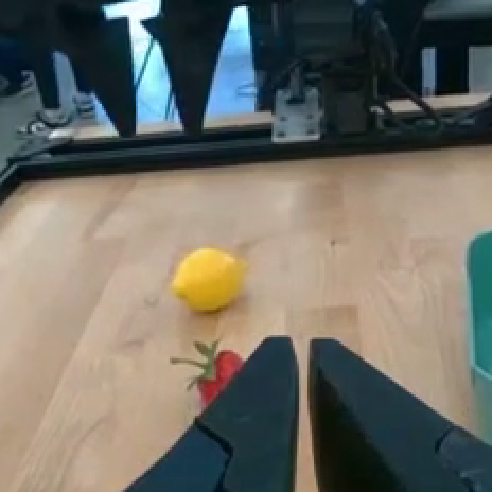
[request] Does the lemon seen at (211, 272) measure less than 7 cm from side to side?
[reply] yes
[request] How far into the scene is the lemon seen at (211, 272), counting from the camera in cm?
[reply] 46.3
